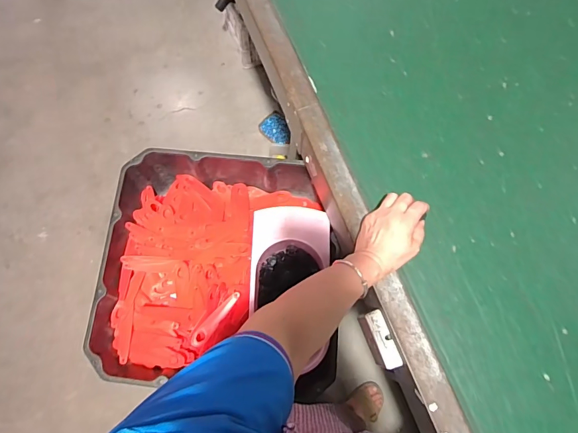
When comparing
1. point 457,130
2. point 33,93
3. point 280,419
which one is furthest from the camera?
point 33,93

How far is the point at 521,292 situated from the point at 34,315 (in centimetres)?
145.5

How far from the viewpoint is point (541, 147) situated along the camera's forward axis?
27.46 inches

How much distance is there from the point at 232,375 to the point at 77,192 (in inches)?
54.36

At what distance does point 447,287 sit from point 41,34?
1.725 metres

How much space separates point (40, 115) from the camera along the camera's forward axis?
1.466 meters

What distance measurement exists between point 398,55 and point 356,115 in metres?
0.152

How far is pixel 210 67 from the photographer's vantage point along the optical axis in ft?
5.394

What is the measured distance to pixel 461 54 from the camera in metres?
0.731

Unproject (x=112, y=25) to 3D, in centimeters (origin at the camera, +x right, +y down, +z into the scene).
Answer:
(-73.2, -79.1, 156.4)

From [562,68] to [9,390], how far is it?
1.733 meters

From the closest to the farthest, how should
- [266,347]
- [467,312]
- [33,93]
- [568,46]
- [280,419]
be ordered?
1. [280,419]
2. [266,347]
3. [467,312]
4. [568,46]
5. [33,93]

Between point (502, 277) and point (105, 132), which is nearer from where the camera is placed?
point (502, 277)

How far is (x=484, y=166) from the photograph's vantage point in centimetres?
67.6

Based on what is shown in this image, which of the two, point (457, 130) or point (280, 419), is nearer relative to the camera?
point (280, 419)

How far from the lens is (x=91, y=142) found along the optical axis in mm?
1468

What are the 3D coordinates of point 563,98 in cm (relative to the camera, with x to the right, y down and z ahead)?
(49.6, -21.5, 72.9)

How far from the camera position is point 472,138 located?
27.09 inches

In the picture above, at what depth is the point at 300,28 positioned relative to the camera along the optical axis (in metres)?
0.740

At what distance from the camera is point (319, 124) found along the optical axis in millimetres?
676

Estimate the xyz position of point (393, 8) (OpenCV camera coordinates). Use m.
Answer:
(0.198, -0.399, 0.751)

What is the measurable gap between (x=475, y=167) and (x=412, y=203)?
176 mm

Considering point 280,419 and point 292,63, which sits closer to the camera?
point 280,419
